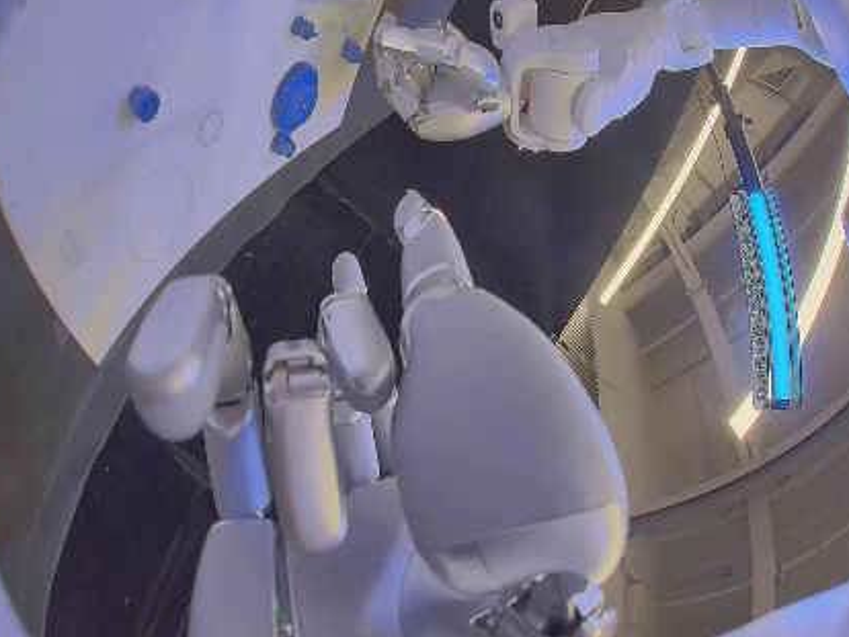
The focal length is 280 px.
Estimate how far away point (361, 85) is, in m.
0.377
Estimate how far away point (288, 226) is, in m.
0.789
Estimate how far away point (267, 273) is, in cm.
72.6
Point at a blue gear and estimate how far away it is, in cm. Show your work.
Position in the image: (294, 101)
Edges: (284, 132), (307, 64)
Apparent size = √((307 - 284)² + (132 - 64)²) = 72 px
True size ≈ 5.8 cm
Distance = focal length × true size / apparent size = 280 × 5.8 / 72 = 22.6 cm
